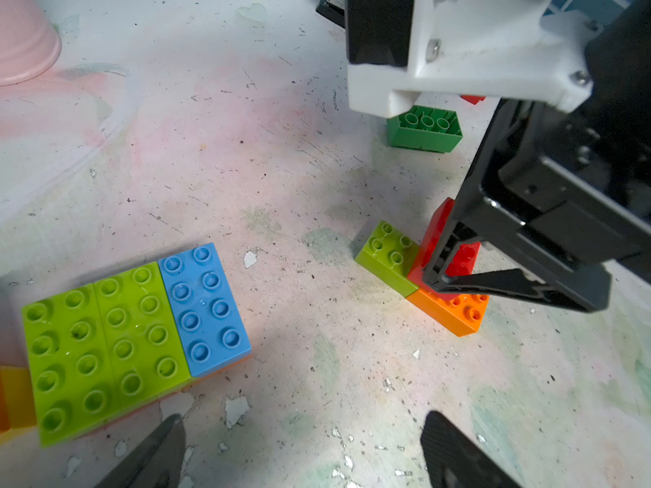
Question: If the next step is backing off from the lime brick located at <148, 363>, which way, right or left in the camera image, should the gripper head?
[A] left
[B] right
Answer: B

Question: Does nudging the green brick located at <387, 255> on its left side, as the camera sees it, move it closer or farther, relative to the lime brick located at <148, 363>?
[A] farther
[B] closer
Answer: A

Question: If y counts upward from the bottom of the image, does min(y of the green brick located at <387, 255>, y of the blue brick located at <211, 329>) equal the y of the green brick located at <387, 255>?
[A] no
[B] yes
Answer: A

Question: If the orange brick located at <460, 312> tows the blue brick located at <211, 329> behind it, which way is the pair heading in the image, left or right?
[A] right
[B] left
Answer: A

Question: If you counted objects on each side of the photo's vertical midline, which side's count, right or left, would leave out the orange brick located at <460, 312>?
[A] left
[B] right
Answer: A

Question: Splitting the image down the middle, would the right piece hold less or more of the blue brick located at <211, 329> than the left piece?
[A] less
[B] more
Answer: A

